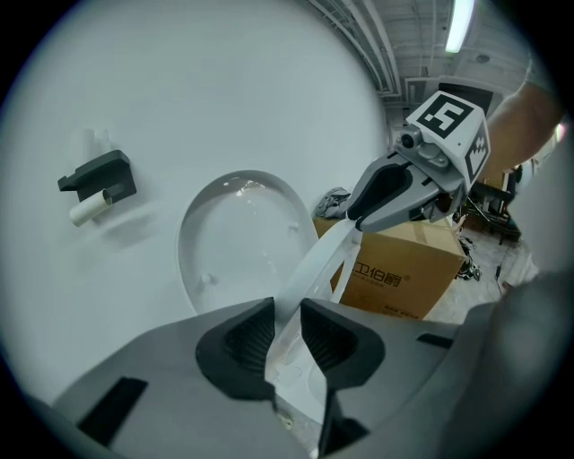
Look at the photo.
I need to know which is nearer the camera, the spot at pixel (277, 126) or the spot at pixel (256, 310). spot at pixel (256, 310)
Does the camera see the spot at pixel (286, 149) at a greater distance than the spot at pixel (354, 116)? No
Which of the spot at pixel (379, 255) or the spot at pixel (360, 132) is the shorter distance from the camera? spot at pixel (379, 255)
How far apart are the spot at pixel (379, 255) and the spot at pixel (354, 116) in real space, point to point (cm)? 138.3
